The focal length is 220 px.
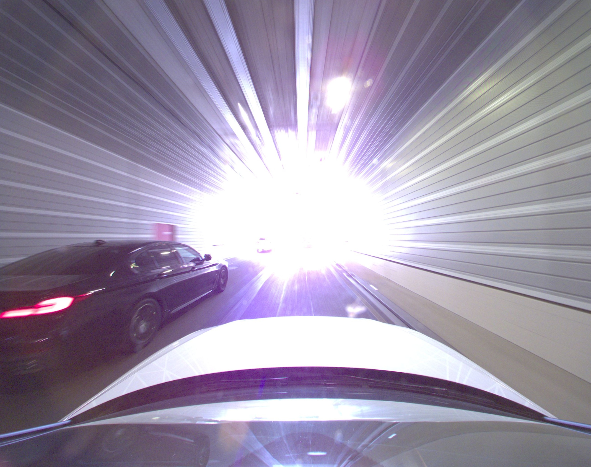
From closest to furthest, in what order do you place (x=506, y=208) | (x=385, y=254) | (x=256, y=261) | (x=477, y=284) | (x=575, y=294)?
1. (x=575, y=294)
2. (x=506, y=208)
3. (x=477, y=284)
4. (x=385, y=254)
5. (x=256, y=261)

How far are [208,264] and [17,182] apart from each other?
4100 millimetres

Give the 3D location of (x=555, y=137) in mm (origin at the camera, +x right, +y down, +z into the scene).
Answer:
(2759, -1004, 2387)

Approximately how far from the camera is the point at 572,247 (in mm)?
2260

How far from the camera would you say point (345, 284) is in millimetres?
6641

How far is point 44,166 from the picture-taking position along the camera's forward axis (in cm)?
503

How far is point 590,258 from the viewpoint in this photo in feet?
6.97

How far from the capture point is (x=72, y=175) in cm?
560

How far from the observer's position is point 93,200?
6163 millimetres

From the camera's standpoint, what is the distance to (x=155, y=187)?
8.75 meters

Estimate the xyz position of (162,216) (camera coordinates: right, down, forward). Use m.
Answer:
(-5.67, -0.63, 9.15)

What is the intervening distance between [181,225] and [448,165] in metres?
10.6

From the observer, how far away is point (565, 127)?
7.51ft

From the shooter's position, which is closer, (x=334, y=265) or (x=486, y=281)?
(x=486, y=281)

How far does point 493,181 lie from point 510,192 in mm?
306

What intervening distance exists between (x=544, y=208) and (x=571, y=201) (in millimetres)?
255

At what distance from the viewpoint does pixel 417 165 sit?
17.0ft

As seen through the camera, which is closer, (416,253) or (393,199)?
(416,253)

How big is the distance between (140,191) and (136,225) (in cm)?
122

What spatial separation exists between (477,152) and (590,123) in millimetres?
1359

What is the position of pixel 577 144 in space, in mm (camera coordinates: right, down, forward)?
(2773, -862, 2207)

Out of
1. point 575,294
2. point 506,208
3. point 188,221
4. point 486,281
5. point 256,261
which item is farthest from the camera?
point 256,261

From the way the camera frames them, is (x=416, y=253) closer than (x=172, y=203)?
Yes
